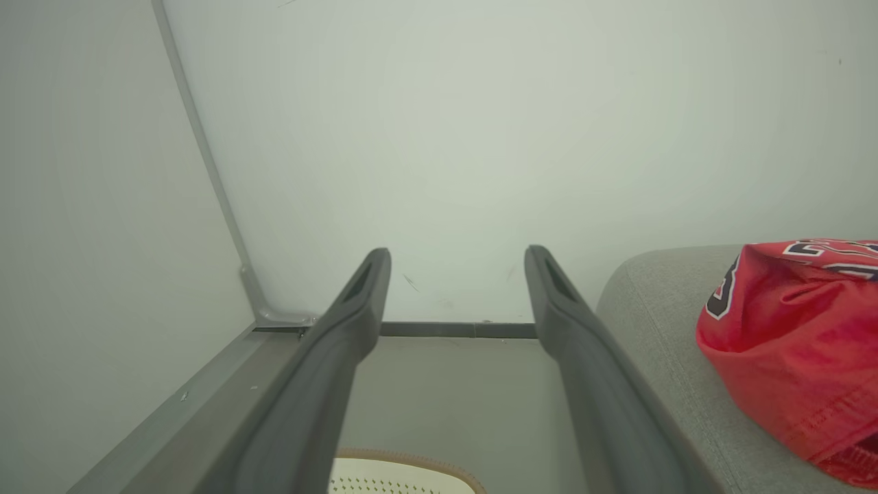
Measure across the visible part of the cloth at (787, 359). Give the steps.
True size: about 15.3 cm
Opposite edges: (787, 241), (787, 446)
Size in the image = 446 - 241 = 205 px
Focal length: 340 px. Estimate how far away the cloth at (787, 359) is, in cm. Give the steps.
Depth = focal length * true size / size in the image = 340 * 15.3 / 205 = 25.4 cm
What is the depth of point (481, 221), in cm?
82.4
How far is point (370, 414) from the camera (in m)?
0.794
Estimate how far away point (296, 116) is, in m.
0.811
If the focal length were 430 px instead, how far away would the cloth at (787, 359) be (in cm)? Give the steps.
Depth = focal length * true size / size in the image = 430 * 15.3 / 205 = 32.1 cm
